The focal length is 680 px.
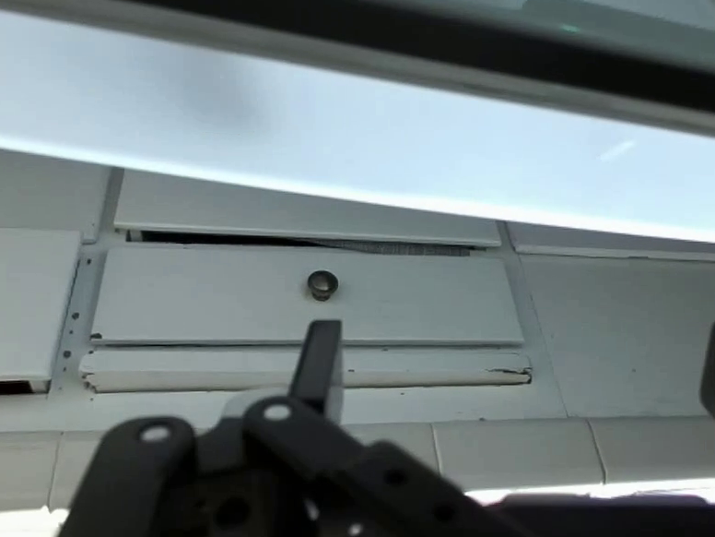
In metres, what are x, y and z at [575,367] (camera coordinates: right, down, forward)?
(0.222, 0.101, 0.677)

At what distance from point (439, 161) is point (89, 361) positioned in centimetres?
52.1

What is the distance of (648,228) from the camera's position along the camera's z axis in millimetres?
176

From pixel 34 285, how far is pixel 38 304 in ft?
0.070

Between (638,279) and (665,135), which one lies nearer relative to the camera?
(665,135)

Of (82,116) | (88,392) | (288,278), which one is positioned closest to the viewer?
(82,116)

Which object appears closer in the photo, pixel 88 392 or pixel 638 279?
pixel 88 392

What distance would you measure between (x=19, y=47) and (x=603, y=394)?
64.2cm

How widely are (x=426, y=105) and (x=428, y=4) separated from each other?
0.093 ft

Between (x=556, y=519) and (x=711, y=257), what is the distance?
2.677ft

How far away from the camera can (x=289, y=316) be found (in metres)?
0.650

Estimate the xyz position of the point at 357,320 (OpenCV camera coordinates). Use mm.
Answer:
(1, 51, 661)

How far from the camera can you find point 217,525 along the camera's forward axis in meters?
0.116

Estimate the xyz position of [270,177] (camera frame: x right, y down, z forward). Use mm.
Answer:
(-19, -20, 150)

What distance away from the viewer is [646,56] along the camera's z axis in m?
0.162

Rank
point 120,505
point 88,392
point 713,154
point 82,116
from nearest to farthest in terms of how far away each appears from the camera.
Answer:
point 120,505 < point 82,116 < point 713,154 < point 88,392

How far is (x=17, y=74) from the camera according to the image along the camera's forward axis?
12.6cm

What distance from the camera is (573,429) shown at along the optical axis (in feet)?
2.082

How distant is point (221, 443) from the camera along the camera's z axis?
0.115 m

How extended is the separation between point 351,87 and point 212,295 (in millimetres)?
536

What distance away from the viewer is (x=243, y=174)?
15.0 cm

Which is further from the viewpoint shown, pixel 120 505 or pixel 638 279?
pixel 638 279

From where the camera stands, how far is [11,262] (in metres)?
0.628
